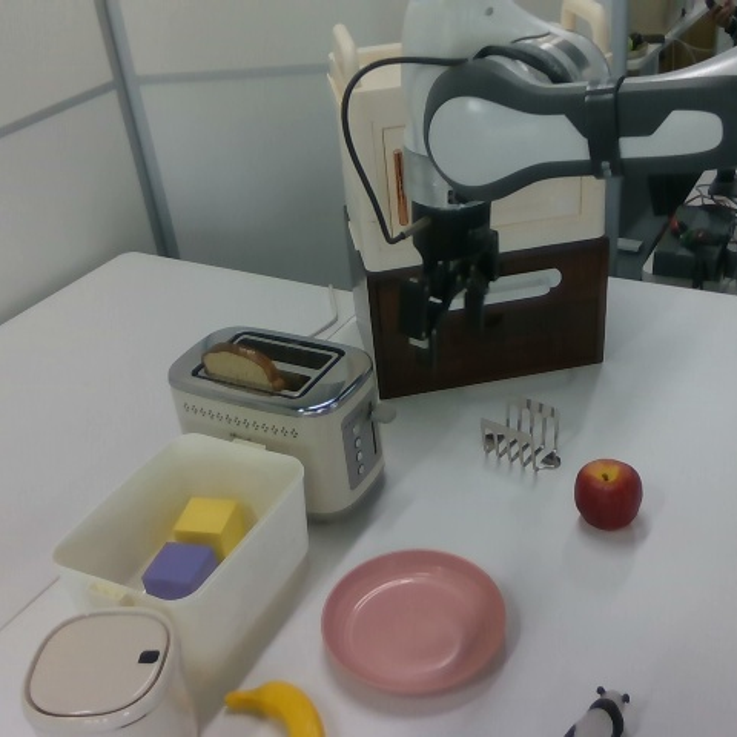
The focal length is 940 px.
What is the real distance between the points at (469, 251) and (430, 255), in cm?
3.6
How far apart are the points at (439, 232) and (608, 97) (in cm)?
25.7
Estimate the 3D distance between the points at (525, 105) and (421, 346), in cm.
31.3
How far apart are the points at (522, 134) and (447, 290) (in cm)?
25.4
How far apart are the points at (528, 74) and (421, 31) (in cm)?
12.2
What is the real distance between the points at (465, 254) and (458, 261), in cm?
3.3
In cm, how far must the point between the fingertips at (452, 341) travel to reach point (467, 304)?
4.8
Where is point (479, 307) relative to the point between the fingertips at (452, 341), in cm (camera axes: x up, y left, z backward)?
3.6, -3.0, -1.2
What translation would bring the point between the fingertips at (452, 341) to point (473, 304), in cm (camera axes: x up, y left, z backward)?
3.9, -2.4, -1.5
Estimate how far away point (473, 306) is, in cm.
98.3
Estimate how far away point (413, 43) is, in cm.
77.1
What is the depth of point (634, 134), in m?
0.630
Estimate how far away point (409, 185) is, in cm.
85.0
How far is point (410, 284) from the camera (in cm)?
86.8
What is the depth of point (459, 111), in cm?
67.5
